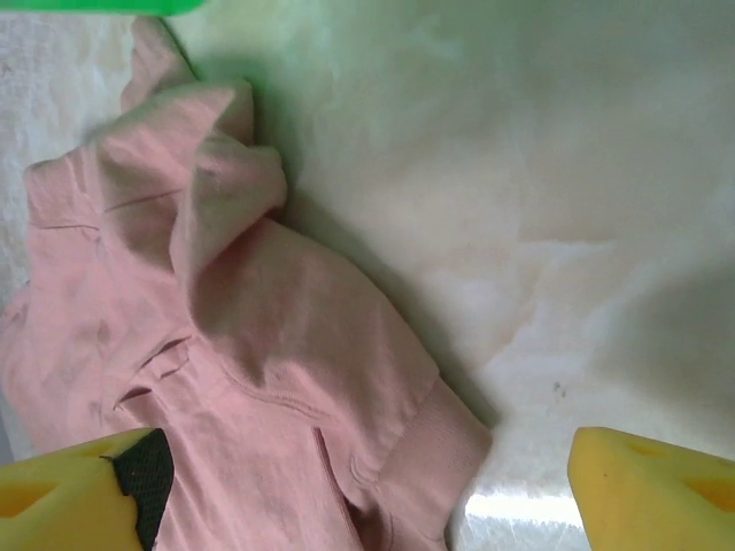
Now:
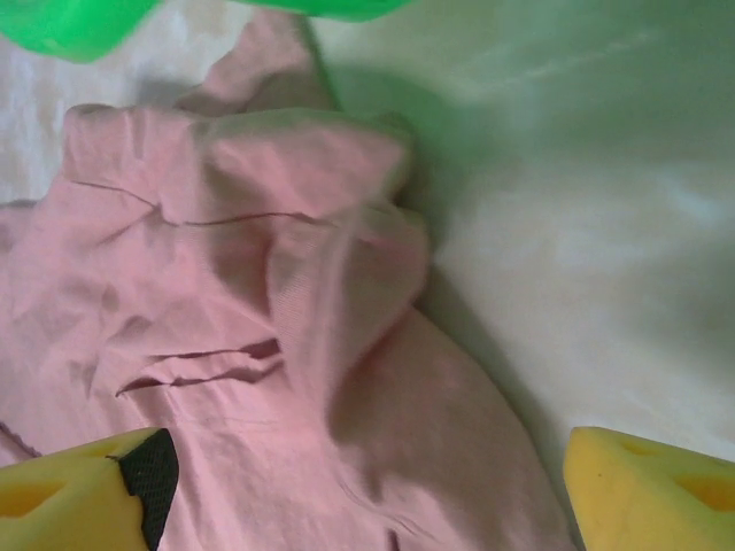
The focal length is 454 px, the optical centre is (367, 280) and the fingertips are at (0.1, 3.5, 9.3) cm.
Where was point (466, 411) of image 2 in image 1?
[327, 292]
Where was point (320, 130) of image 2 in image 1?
[175, 100]
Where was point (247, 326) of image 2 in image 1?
[176, 295]
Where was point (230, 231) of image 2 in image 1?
[134, 210]
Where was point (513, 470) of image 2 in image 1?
[375, 331]
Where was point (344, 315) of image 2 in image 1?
[195, 228]
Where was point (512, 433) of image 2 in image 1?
[373, 302]
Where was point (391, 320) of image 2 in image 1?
[240, 228]
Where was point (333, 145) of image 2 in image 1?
[188, 110]
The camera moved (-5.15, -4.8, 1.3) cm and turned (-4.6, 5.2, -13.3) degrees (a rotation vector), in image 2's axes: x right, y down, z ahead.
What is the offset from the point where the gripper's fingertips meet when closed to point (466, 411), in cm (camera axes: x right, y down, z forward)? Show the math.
In image 1: (327, 292)
Lens distortion: small
Corrected for the turn = (327, 292) rotated by (4.6, -5.2, 13.3) degrees = (288, 241)
Parallax in x = 288 - 466 = -178 px
Pixels from centre = 288 - 367 = -79 px
Depth = (focal length × move right - pixels from centre × move ahead) / parallax = (454 × (-5.15) - (-79) × 1.3) / (-178) = (-2338.1 - (-102.7)) / (-178) = -2235.4 / (-178) = 12.6 cm
Right of the camera = (x - centre x) × depth / focal length = (466 - 367) × 12.6 / 454 = 2.7 cm
Down from the camera = (y - centre y) × depth / focal length = (411 - 280) × 12.6 / 454 = 3.6 cm
From the fingertips = (right, down, depth) - fingertips = (2.7, 3.6, 12.6) - (0.1, 3.5, 9.3) = (2.6, 0.1, 3.3) cm
Is that point where the fingertips would close? no
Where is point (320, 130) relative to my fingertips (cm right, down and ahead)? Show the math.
In image 1: (175, 100)
Lens distortion: small
Corrected for the turn = (175, 100) rotated by (4.6, -5.2, 13.3) degrees = (171, 0)
Parallax in x = 171 - 320 = -149 px
Pixels from centre = 171 - 367 = -196 px
Depth = (focal length × move right - pixels from centre × move ahead) / parallax = (454 × (-5.15) - (-196) × 1.3) / (-149) = (-2338.1 - (-254.8)) / (-149) = -2083.3 / (-149) = 14.0 cm
Right of the camera = (x - centre x) × depth / focal length = (320 - 367) × 14.0 / 454 = -1.4 cm
Down from the camera = (y - centre y) × depth / focal length = (130 - 280) × 14.0 / 454 = -4.6 cm
From the fingertips = (right, down, depth) - fingertips = (-1.4, -4.6, 14.0) - (0.1, 3.5, 9.3) = (-1.5, -8.1, 4.7) cm
Is that point where the fingertips would close? no
